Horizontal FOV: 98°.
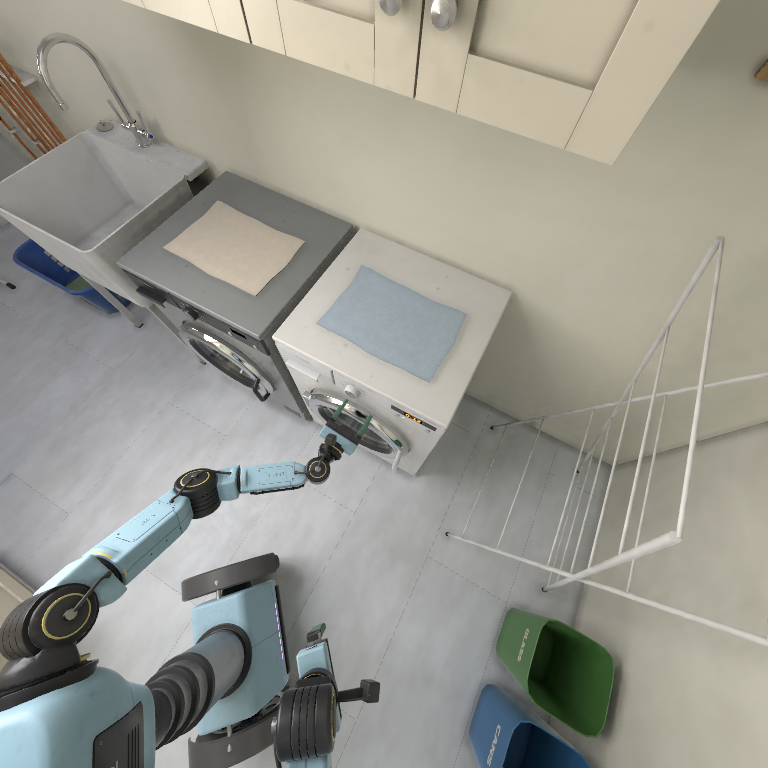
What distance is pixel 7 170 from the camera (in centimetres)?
221.2

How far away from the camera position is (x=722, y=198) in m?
0.692

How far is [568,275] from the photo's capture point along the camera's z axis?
1002 mm

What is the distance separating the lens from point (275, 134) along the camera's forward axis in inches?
43.53

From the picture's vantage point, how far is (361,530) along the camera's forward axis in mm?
1589

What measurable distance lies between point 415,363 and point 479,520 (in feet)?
3.364

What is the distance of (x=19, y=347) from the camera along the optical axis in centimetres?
192.8

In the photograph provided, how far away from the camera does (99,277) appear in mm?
1351

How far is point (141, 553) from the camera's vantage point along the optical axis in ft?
2.187

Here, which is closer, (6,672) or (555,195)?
(6,672)

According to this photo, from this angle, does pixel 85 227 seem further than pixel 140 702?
Yes

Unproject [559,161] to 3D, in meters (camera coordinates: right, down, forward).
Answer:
(0.409, -0.519, 0.779)

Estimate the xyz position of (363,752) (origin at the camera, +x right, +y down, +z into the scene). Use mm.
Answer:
(-78, 1400, 1269)

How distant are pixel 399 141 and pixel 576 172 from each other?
466mm

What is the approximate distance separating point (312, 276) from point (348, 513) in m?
1.105

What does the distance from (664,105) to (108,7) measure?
1.565 meters

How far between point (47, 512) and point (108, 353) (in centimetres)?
86.0

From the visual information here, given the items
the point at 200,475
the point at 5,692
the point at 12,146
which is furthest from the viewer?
the point at 12,146

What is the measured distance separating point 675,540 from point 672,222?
730 mm

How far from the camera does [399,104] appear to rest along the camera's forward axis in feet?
2.781

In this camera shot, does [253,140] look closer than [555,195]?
No

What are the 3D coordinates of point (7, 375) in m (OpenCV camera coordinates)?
(-2.089, -0.047, 1.854)

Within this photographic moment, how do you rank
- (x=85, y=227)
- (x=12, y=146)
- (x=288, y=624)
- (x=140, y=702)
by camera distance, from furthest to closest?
1. (x=12, y=146)
2. (x=85, y=227)
3. (x=288, y=624)
4. (x=140, y=702)
